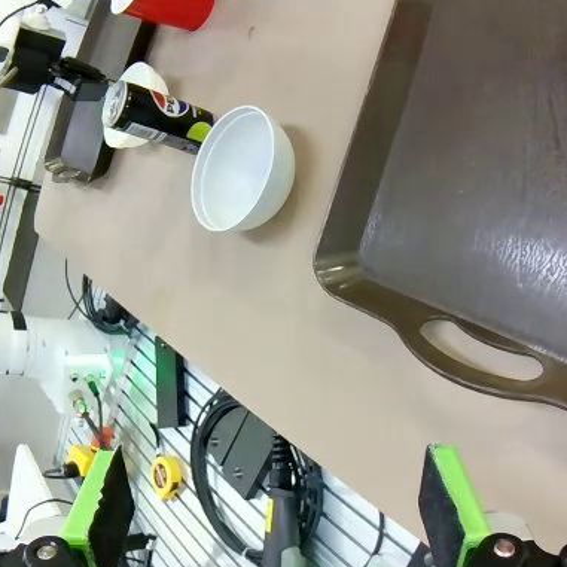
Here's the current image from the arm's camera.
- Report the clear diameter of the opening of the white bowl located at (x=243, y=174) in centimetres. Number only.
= 11
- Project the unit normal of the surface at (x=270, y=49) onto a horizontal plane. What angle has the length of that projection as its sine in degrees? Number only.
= 0
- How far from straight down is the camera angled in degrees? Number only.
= 47
